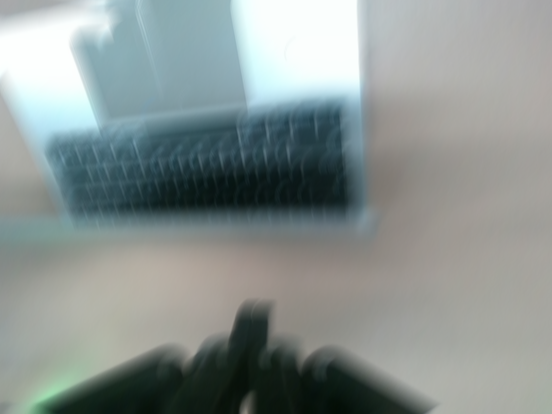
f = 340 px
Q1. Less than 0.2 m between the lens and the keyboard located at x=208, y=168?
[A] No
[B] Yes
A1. A

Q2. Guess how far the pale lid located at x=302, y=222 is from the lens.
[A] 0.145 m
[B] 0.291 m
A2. B

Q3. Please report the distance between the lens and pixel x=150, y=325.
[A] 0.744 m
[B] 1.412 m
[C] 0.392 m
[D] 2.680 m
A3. C

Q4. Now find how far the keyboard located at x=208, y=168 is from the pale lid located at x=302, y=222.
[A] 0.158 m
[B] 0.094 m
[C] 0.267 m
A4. B

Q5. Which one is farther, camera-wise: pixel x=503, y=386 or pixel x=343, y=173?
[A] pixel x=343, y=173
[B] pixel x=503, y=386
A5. B

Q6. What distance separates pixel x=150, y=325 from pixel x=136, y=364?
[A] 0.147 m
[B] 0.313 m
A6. B

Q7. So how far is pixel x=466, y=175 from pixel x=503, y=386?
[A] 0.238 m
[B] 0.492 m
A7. A

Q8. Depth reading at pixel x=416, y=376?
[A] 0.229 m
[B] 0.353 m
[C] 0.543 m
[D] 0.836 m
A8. B

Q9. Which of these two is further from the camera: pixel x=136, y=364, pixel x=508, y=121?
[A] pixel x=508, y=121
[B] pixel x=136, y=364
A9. A

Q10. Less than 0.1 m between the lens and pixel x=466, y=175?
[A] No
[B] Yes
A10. A

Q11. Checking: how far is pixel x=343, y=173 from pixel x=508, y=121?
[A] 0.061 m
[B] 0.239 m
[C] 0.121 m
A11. C

